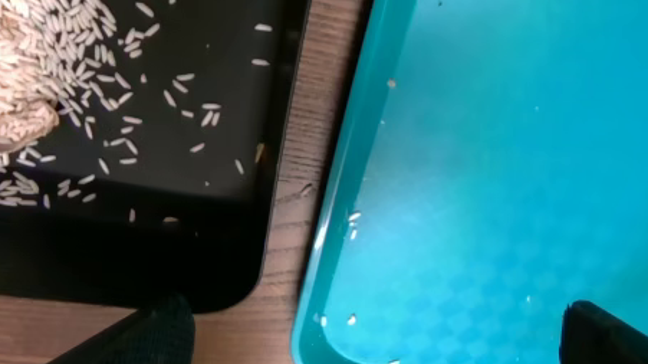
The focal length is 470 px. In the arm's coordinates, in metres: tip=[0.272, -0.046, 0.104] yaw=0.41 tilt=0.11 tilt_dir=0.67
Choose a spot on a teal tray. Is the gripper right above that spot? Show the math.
Teal tray: at (589, 131)
Spot straight below the gripper: (349, 134)
Offset right in the image ≈ 0.108 m
Offset up in the image ≈ -0.007 m
Image right, in the arm's axes = (cos(yaw), sin(yaw)) = (cos(0.41), sin(0.41)) = (0.917, 0.399)
Image up, in the arm's axes = (-sin(yaw), cos(yaw)) = (-0.399, 0.917)
Move = offset right * image right + offset up * image up = 0.108 * (0.917, 0.399) + (-0.007) * (-0.399, 0.917) = (0.102, 0.037) m
Goal = tip + move = (0.272, -0.046) + (0.102, 0.037) = (0.374, -0.009) m
Distance to move = sqrt(0.102^2 + 0.037^2) = 0.109 m
Lined up (within 0.02 m)? 0.109 >= 0.02, so no
